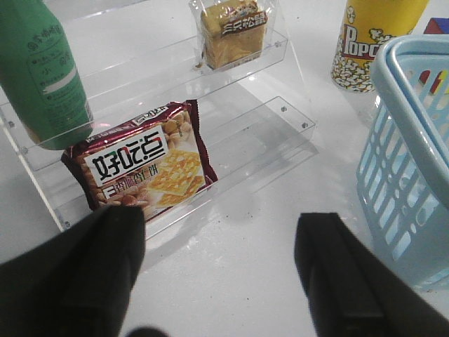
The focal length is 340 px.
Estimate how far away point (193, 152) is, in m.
0.389
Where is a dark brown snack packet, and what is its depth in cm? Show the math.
Pixel: (149, 163)
Edge pixels: (85, 193), (202, 141)
Size in the image = √((202 − 85)² + (193 − 141)²) = 128 px
True size ≈ 13.5 cm
Distance from the camera = focal length × true size ÷ size in the image = 340 × 13.5 ÷ 128 = 35.9 cm
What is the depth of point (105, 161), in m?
0.330
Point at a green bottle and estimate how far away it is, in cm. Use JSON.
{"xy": [39, 76], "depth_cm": 29.1}
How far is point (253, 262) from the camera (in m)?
0.386
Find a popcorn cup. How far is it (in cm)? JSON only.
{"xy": [372, 21], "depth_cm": 49.2}
